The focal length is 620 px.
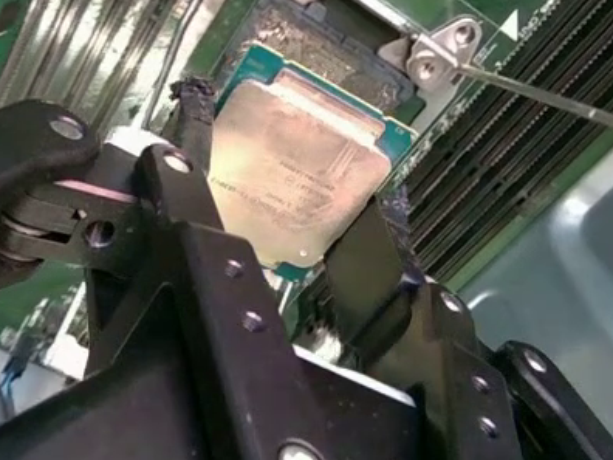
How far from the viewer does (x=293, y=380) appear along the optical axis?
7.3 cm

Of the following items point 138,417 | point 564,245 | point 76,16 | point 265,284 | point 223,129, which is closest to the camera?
point 138,417

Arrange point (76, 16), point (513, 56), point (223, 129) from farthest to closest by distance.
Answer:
point (513, 56) > point (76, 16) > point (223, 129)

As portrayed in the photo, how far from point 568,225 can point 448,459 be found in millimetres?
143

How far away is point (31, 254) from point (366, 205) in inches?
3.27

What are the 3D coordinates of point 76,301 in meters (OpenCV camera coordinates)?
(-0.084, 0.026, 0.219)

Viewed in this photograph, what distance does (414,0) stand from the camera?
0.549ft

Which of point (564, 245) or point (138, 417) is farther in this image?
point (564, 245)

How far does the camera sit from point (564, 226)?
0.204 metres

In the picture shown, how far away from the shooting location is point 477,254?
0.709 ft

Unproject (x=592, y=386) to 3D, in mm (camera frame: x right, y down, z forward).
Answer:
(74, 41, 169)

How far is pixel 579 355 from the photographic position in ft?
0.581

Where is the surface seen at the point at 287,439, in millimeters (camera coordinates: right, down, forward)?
(-2, 22, 64)

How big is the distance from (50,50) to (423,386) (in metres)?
0.132

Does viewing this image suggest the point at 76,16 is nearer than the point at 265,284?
No

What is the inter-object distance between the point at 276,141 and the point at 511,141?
0.284 ft

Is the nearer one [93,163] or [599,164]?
[93,163]

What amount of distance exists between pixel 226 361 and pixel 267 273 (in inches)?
5.50

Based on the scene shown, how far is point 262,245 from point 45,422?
9.9cm

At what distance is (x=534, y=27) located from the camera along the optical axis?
0.175 metres

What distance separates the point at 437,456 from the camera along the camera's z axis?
8.2 cm

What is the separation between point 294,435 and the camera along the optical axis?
0.215ft

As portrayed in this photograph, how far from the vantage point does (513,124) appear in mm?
187
